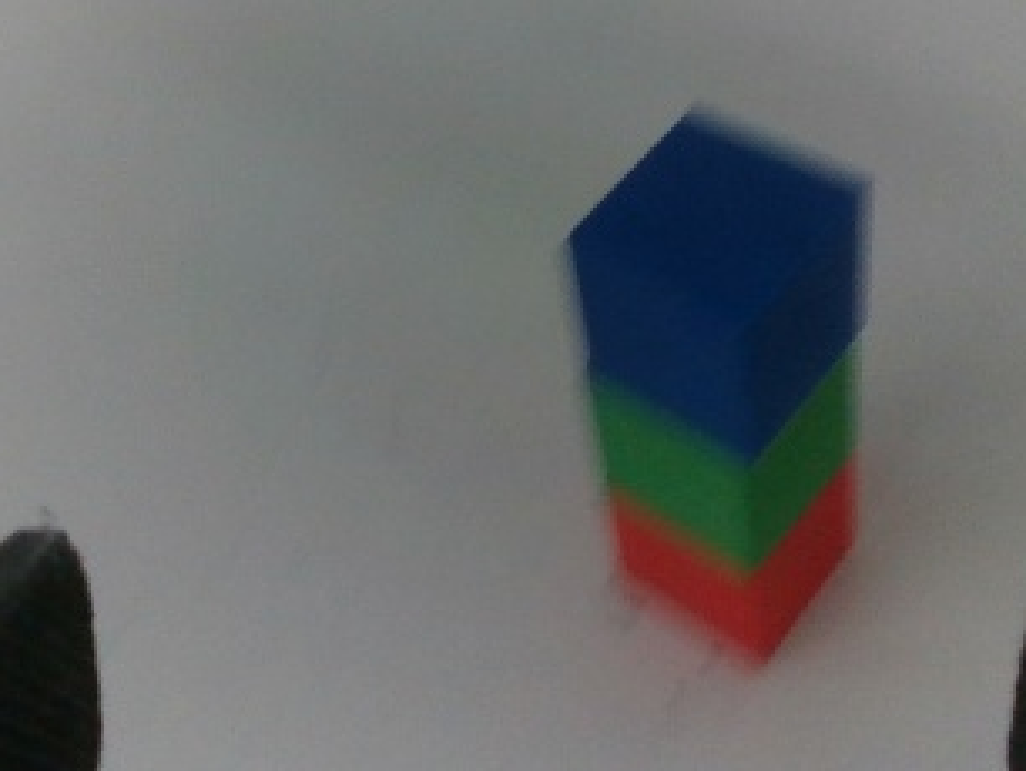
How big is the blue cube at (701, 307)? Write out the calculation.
True size ≈ 6.7 cm
Opposite edges: (649, 402), (786, 155)
Apparent size = √((786 − 649)² + (402 − 155)²) = 282 px
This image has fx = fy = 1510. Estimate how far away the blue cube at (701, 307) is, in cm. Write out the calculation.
Distance from the camera = focal length × true size / apparent size = 1510 × 6.7 / 282 = 35.9 cm
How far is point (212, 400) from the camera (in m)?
0.516
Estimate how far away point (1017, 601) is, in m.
0.425
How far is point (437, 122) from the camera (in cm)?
59.5
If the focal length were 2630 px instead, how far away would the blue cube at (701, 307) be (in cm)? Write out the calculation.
Distance from the camera = focal length × true size / apparent size = 2630 × 6.7 / 282 = 62.5 cm
